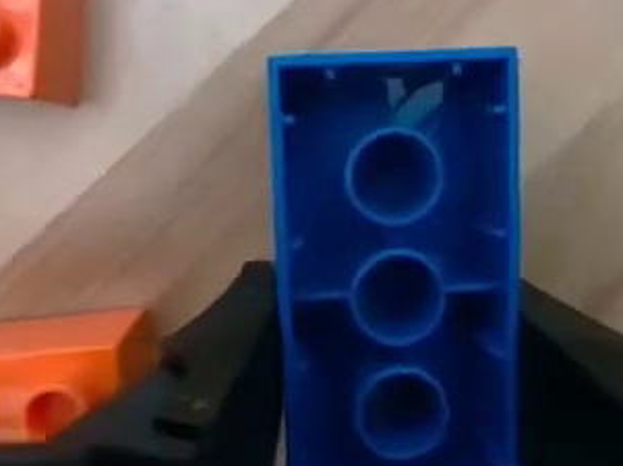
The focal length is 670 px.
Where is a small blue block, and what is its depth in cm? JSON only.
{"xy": [390, 121], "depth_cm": 9.5}
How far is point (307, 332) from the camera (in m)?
0.095
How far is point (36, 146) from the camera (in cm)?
10.2
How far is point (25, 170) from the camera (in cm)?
10.3
